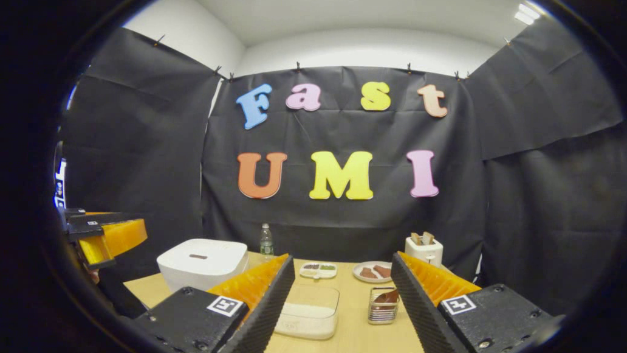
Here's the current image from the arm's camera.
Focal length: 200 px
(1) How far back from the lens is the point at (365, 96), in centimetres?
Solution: 123.0 centimetres
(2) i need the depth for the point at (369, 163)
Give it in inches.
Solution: 44.0 inches
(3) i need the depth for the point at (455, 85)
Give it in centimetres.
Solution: 112.8 centimetres
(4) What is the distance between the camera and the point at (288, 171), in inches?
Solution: 45.7 inches
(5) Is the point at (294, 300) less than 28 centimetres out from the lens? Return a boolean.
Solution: False
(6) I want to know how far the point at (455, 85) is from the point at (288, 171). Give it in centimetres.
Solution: 155.1 centimetres
